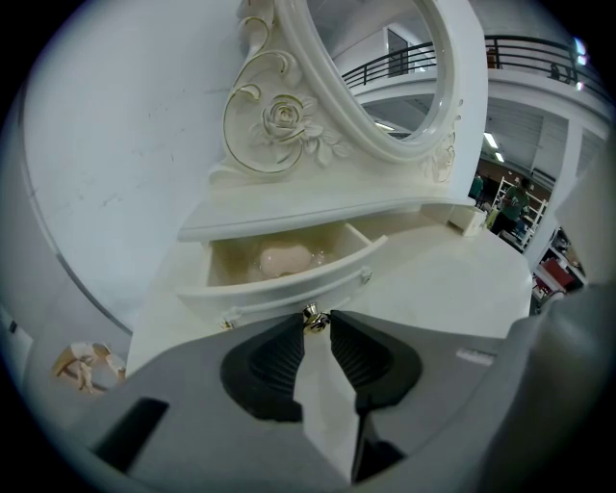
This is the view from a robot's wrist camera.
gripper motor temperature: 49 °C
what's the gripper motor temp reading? The gripper motor temperature reads 49 °C.
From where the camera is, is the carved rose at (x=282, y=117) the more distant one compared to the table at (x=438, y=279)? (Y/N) N.
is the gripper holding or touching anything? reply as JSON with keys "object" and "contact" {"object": "small ornate gold-coloured knob", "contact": "at or between the fingertips, firm grip not clear"}
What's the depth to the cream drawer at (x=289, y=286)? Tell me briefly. 10.2 cm.
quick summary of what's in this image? A wrist-camera view of a gripper in front of an ornate cream-white vanity with a mirror and an open drawer, in a large indoor space with an upper railing.
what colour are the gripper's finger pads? The finger pads are black.
